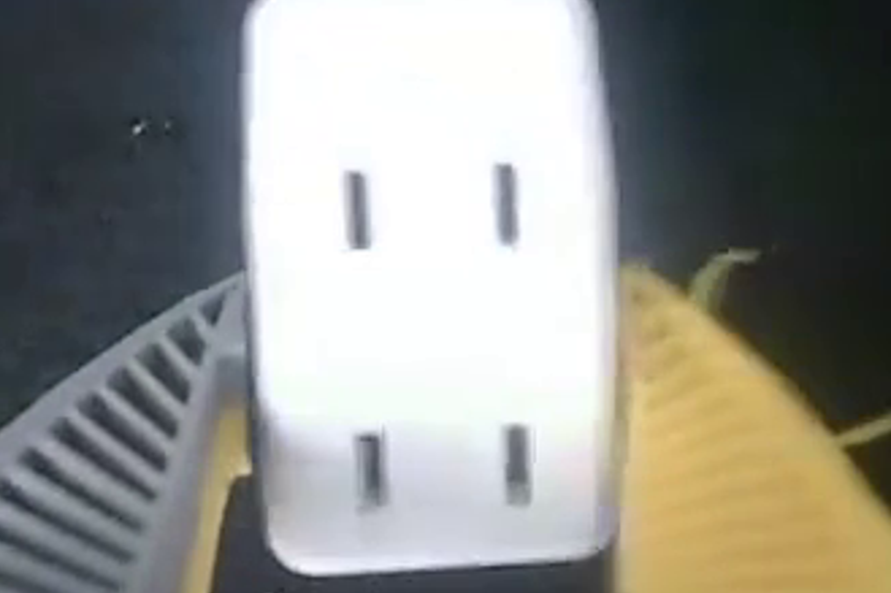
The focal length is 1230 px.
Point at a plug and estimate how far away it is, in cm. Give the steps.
Location: (429, 147)
Edges: (246, 235), (612, 223)
Apparent span = √((612 − 246)² + (235 − 223)²) = 366 px
Real span ≈ 3.3 cm
Depth = focal length × real span / apparent span = 1230 × 3.3 / 366 = 11.1 cm
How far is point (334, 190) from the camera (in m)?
0.110
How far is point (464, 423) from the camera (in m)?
0.110
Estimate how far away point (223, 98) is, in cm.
15.1
